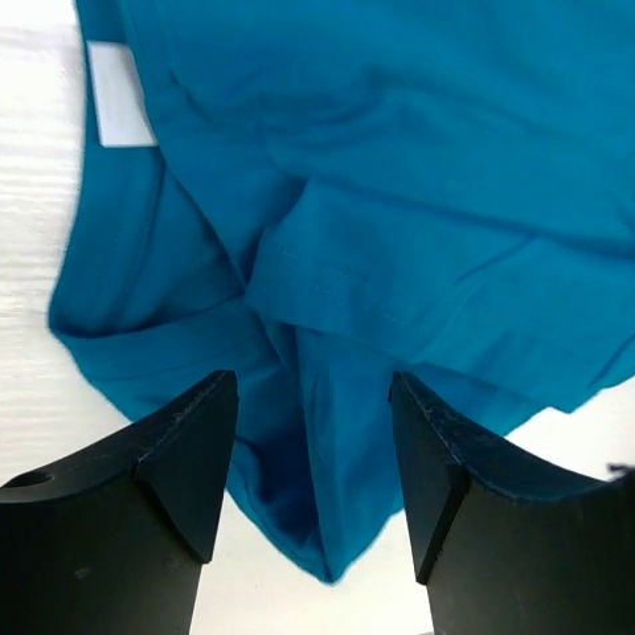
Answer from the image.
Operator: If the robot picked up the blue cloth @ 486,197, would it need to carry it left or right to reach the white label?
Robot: Left.
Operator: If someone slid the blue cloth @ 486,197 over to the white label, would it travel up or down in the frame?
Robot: Up.
